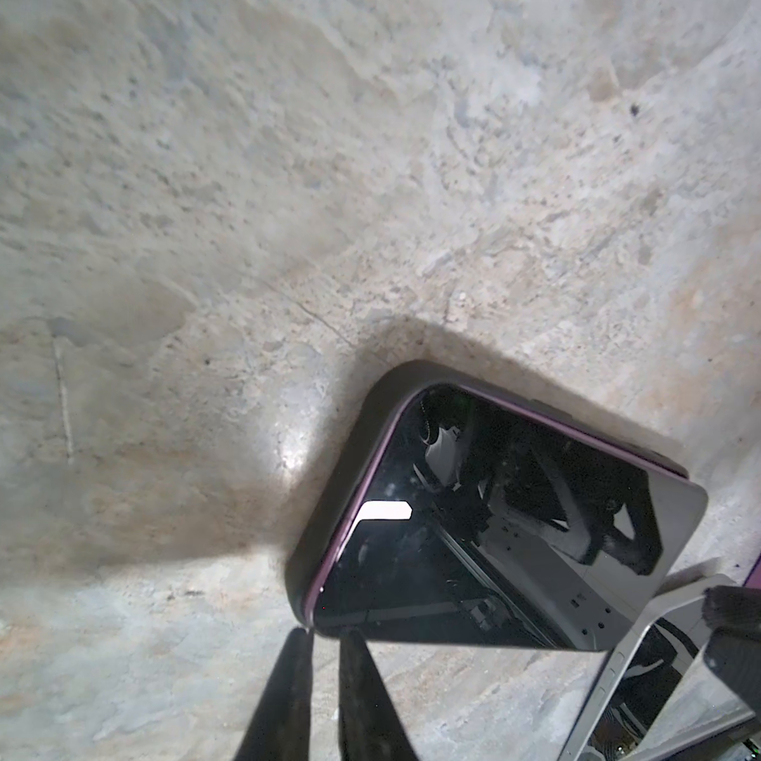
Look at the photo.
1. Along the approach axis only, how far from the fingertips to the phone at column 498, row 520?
approx. 33 millimeters
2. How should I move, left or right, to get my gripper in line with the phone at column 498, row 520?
right
